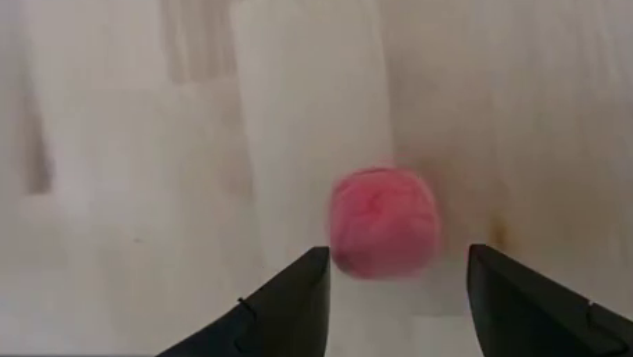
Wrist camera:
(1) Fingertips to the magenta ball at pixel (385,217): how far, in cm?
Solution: 1.2
